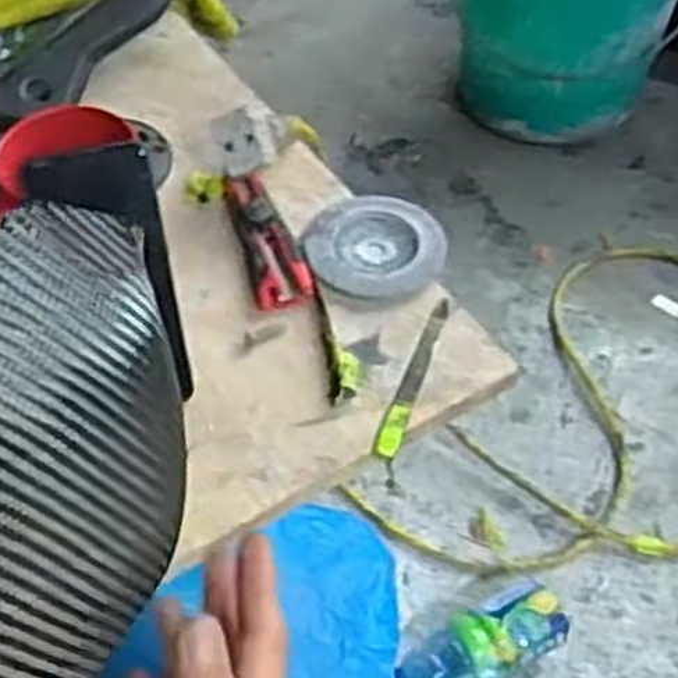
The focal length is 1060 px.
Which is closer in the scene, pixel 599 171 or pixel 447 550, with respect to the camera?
pixel 447 550

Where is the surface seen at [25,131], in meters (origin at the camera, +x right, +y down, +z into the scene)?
(-0.201, -0.134, 0.665)

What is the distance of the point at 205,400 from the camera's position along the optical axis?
66.6 cm

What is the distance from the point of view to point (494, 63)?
127.5 cm

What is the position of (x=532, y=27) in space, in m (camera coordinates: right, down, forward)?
(0.216, -0.352, 1.230)

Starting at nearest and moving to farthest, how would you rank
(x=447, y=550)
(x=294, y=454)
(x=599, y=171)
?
(x=294, y=454)
(x=447, y=550)
(x=599, y=171)

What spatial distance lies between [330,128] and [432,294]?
69.4 cm

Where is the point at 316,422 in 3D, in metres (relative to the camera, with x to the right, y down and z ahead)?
(-0.014, 0.052, 0.657)

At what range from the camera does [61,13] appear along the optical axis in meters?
0.856

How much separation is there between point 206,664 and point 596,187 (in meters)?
1.089

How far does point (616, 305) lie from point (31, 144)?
2.436 feet

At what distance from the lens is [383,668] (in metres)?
0.858

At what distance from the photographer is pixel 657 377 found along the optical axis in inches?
44.93

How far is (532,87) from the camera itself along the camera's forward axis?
126.6 cm

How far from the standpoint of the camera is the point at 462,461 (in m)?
1.071

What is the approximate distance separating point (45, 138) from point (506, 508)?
59.6cm

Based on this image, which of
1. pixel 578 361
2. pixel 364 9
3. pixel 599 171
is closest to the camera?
pixel 578 361

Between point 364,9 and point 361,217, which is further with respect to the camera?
point 364,9

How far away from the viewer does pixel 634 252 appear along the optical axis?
1252 mm

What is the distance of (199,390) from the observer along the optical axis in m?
0.670

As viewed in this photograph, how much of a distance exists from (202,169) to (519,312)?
50.8cm

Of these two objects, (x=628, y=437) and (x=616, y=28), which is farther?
(x=616, y=28)

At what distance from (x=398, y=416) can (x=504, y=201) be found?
2.332 ft
